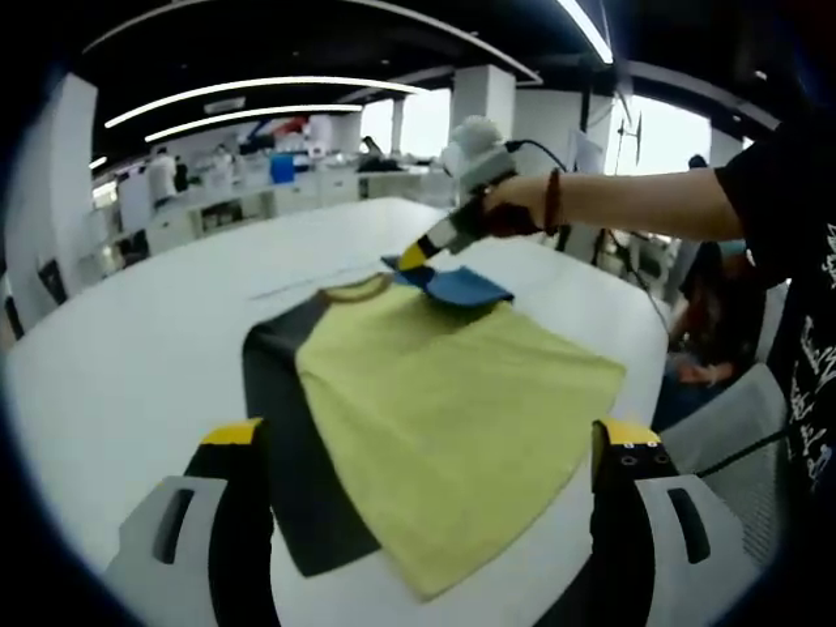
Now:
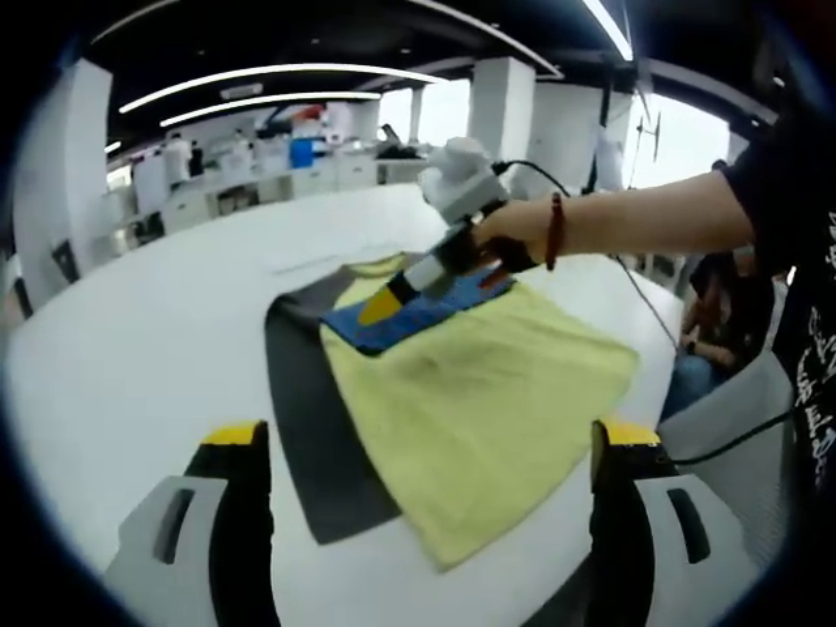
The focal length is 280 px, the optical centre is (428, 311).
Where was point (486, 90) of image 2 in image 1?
[467, 99]
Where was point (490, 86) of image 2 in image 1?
[470, 95]
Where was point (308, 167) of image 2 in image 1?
[290, 183]
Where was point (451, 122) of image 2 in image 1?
[432, 132]
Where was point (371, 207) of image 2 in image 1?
[352, 223]
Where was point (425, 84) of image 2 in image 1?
[406, 94]
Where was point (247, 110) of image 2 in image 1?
[231, 124]
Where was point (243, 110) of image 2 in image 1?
[227, 124]
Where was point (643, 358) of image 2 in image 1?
[629, 373]
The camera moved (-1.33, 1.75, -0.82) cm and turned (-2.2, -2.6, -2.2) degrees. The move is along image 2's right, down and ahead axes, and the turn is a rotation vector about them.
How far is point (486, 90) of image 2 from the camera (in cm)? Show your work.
Same point in image 1: (467, 99)
Lens distortion: too large to triangulate
Estimated depth ≈ 310.3 cm
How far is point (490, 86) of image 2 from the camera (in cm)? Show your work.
Same point in image 1: (470, 95)
Lens distortion: too large to triangulate
Estimated depth ≈ 302.1 cm
